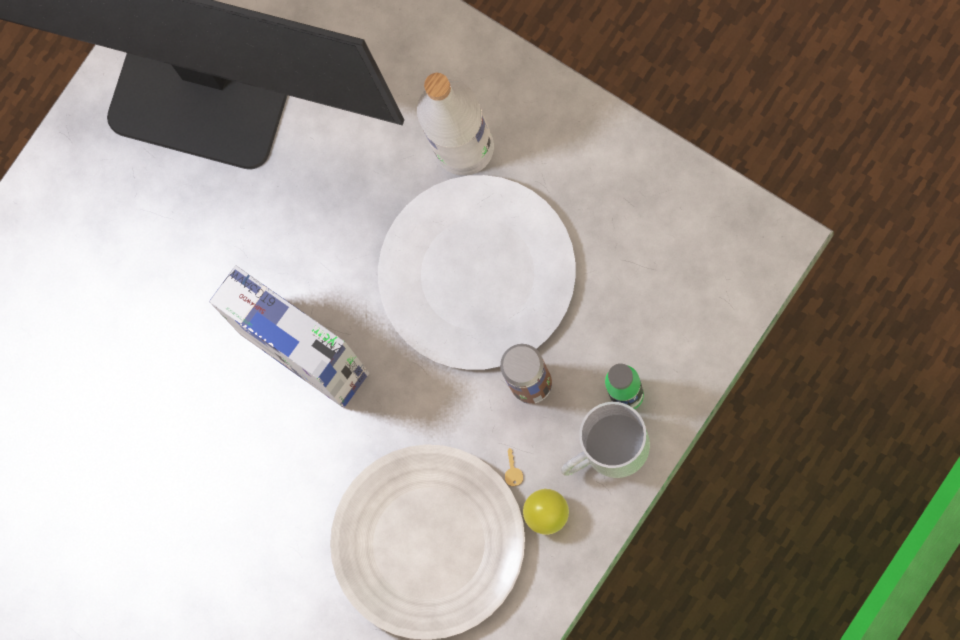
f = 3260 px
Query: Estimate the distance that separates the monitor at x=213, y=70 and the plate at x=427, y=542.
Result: approximately 2.1 feet
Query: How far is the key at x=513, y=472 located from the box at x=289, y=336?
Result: approximately 1.2 feet
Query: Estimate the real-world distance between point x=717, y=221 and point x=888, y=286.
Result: approximately 3.0 feet
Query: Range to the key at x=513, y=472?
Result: approximately 13.4 feet
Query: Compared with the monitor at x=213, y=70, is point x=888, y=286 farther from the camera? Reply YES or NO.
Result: YES
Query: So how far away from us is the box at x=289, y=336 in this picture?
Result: approximately 12.9 feet
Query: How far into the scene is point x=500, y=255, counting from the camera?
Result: approximately 13.5 feet
